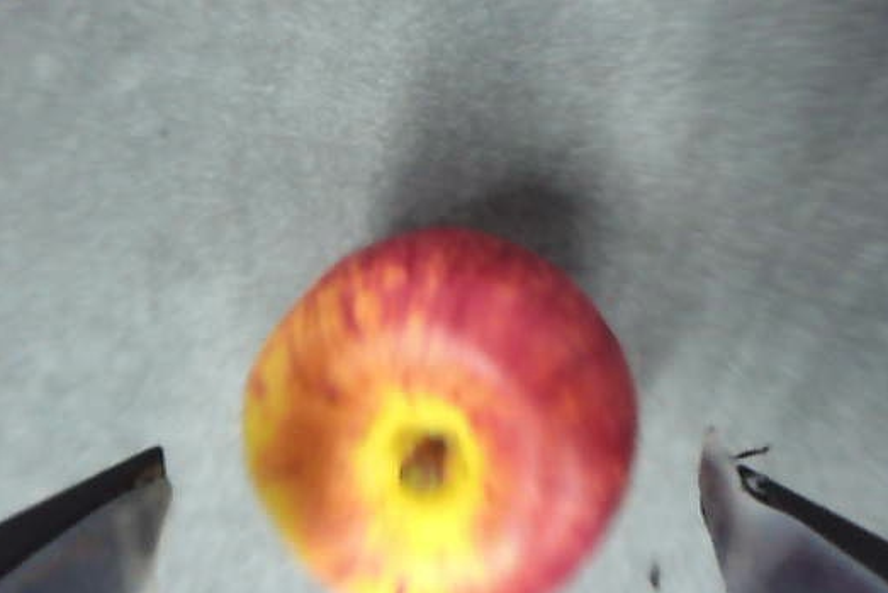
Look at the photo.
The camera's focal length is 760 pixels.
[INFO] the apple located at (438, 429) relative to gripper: 0.001 m left, 0.010 m up, 0.004 m back.
